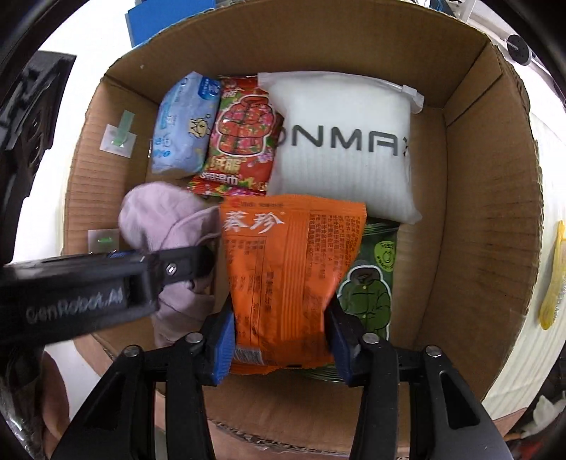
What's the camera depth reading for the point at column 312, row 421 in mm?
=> 93
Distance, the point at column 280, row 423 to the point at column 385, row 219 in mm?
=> 144
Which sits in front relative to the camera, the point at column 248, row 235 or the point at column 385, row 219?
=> point at column 248, row 235
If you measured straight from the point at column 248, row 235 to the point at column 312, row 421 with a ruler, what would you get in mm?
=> 113
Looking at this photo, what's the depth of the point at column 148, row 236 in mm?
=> 113
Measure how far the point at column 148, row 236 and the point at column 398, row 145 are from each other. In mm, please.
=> 155
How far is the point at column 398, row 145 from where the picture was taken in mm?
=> 103
